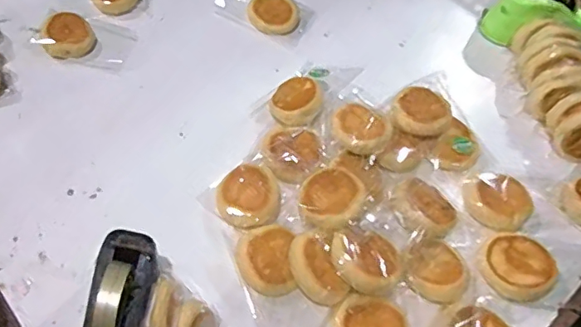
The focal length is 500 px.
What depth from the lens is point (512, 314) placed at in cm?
78.0

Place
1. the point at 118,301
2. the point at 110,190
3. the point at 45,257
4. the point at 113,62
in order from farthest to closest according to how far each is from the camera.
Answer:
the point at 113,62 → the point at 110,190 → the point at 45,257 → the point at 118,301

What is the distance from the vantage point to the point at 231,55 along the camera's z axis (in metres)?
0.92

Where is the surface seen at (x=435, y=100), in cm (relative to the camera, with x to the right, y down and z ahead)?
(22.6, -10.7, 88.3)

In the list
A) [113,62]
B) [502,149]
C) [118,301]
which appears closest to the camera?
[118,301]

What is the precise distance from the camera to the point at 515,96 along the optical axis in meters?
1.01

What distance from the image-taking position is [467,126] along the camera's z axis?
0.93m

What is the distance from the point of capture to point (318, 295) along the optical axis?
28.05 inches

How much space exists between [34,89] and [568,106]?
899 millimetres

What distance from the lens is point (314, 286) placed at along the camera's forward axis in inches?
28.12

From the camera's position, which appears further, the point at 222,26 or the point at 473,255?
the point at 222,26

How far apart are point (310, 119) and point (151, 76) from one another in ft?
0.94

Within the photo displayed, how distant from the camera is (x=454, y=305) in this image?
0.75 meters

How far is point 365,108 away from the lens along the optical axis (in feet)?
2.85

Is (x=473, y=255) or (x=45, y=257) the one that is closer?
(x=45, y=257)

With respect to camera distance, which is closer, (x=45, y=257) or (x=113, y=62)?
(x=45, y=257)

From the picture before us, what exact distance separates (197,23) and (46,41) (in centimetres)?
28.9

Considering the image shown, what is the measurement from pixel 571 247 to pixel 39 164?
2.664 feet

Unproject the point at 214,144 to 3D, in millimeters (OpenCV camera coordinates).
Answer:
(-128, -31, 809)

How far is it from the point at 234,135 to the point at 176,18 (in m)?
0.29

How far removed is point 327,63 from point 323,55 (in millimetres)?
23

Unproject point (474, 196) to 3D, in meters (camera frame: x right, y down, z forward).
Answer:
(0.274, 0.048, 0.862)

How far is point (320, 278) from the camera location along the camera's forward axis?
0.72 meters
